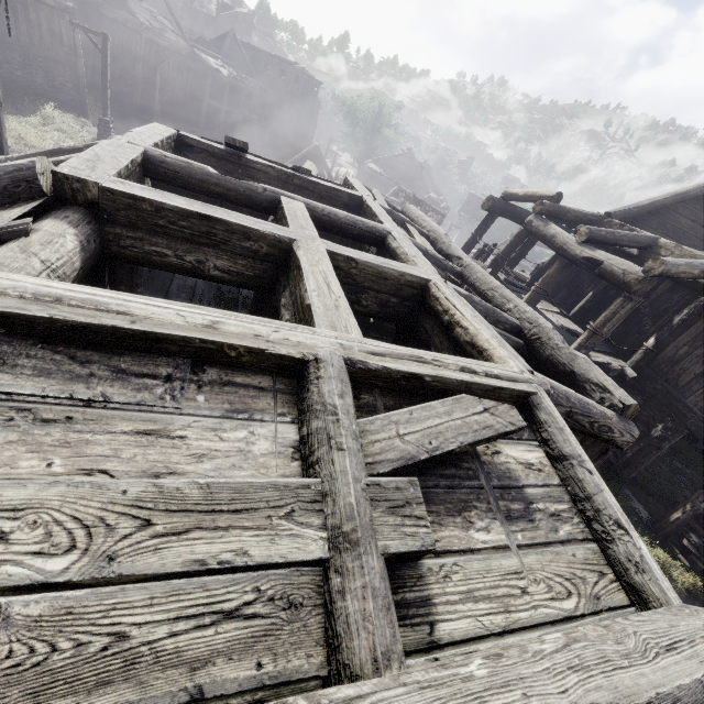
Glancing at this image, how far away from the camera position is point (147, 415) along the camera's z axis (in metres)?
1.98

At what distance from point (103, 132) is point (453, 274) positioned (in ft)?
69.7

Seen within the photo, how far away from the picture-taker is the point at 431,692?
4.45 feet

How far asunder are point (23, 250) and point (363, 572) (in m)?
3.49

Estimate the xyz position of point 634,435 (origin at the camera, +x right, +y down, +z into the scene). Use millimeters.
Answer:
(3807, 1121, 4750)

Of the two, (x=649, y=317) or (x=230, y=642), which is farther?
(x=649, y=317)

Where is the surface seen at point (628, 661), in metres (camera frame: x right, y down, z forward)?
(1.31, 1.47, 1.67)

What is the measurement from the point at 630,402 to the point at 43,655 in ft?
19.3

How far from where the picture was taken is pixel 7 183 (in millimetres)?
3438

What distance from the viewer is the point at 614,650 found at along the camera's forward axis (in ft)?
5.58

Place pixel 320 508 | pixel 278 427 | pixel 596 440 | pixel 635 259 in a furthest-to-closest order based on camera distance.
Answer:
pixel 635 259 > pixel 596 440 > pixel 278 427 > pixel 320 508

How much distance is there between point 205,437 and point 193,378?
42 cm

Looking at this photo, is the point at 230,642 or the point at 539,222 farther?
the point at 539,222

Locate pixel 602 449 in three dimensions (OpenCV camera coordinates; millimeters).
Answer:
(3421, 1331, 4812)

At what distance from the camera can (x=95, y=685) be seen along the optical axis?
1.26m

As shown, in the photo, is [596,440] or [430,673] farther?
[596,440]

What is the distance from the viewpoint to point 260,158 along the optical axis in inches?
317

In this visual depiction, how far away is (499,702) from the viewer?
1371mm

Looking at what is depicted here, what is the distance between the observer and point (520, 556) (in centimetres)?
233

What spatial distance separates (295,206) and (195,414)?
4593 mm

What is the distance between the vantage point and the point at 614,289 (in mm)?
10500

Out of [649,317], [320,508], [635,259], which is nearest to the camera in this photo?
[320,508]

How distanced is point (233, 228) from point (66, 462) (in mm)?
3238
